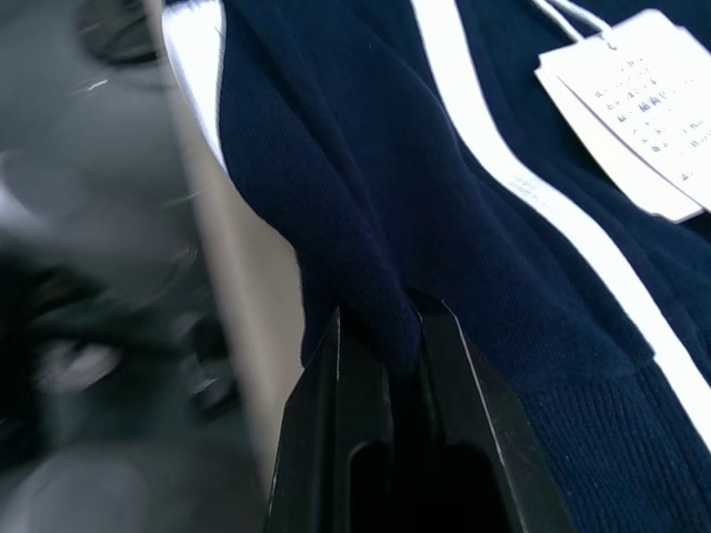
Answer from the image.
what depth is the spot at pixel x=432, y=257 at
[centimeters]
10.4 cm
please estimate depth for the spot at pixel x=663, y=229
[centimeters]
12.0 cm
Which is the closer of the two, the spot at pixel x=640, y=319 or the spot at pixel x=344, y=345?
the spot at pixel x=344, y=345
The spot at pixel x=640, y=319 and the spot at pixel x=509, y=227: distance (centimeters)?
3.7 cm
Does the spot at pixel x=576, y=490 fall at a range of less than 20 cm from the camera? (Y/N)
Y
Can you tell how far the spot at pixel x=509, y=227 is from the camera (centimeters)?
11.4 cm
